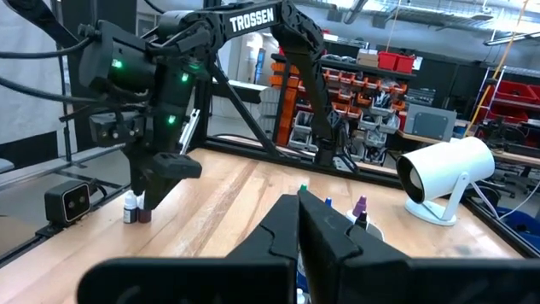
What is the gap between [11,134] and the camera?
1.944 metres

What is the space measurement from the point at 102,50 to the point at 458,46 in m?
5.275

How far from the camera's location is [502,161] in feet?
7.221

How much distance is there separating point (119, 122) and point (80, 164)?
255.3 centimetres

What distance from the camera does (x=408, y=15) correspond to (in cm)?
431.4

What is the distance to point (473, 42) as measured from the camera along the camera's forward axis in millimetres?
4224

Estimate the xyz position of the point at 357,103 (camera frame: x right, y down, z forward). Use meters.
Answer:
(0.705, -0.387, 2.220)

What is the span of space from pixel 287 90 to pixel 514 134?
2.214m

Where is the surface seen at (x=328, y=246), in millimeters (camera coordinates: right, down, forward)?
(14, 23, 67)

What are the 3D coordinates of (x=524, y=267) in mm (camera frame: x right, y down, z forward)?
(33, 15, 35)

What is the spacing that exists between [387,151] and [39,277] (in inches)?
94.17

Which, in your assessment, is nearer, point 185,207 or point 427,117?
point 185,207

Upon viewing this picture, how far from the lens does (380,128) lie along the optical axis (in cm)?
217.5

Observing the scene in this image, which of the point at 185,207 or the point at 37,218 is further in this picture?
the point at 37,218

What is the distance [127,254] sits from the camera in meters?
0.342

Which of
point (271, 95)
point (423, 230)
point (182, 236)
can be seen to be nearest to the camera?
point (182, 236)

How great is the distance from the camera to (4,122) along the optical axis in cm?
189.0

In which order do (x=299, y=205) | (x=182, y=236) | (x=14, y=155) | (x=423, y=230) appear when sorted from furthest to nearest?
(x=14, y=155) → (x=423, y=230) → (x=182, y=236) → (x=299, y=205)

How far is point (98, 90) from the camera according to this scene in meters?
0.312

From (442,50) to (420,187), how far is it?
475.5 centimetres

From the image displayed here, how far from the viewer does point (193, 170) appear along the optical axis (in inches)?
13.51

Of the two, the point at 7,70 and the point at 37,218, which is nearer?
the point at 37,218

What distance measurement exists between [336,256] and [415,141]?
8.019 ft
